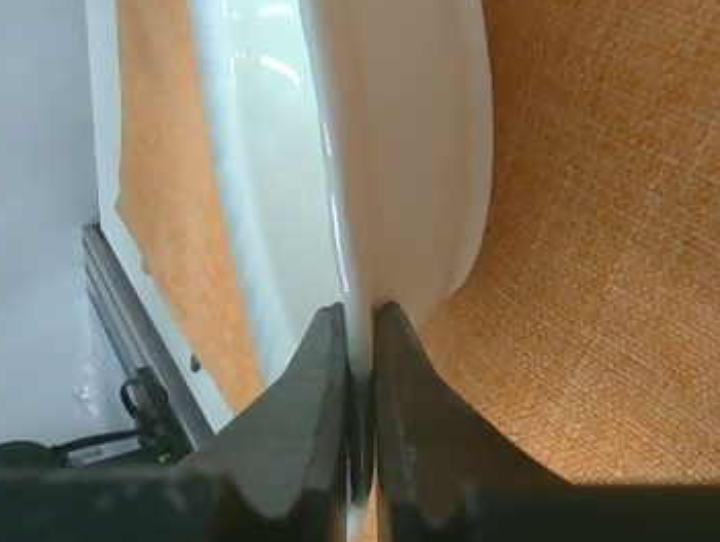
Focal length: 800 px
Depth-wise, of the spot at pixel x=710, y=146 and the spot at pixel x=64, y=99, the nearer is the spot at pixel x=710, y=146.
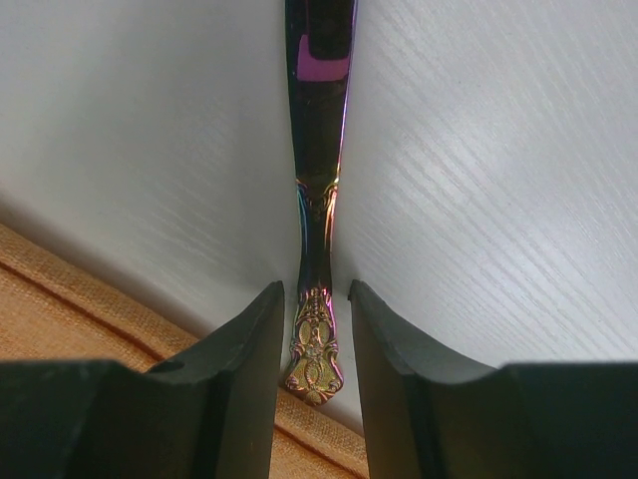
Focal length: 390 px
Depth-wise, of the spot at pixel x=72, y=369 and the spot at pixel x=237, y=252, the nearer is the spot at pixel x=72, y=369.
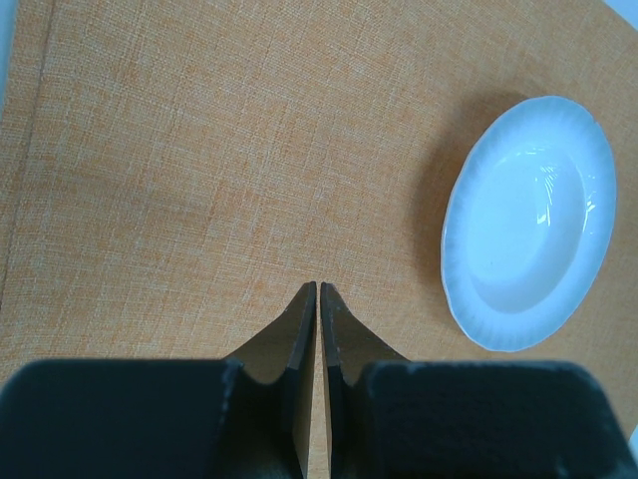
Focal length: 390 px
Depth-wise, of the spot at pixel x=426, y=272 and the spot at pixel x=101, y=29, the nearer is the spot at pixel x=101, y=29.
